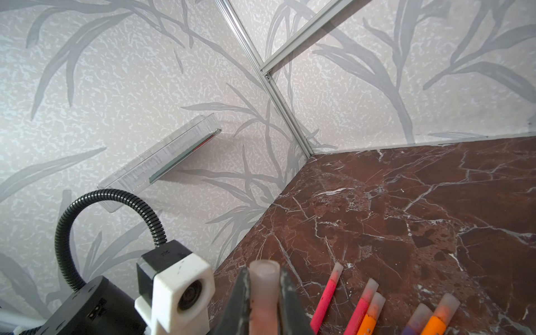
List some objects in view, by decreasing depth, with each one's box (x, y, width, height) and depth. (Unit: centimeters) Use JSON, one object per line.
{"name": "pink marker", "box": [310, 262, 33, 72], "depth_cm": 31.7}
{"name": "pink marker", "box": [343, 278, 36, 57], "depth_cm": 30.9}
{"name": "orange marker", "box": [356, 292, 30, 43], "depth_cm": 28.0}
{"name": "purple marker", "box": [401, 303, 32, 32], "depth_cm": 24.9}
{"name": "orange marker", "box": [421, 293, 39, 42], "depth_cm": 23.5}

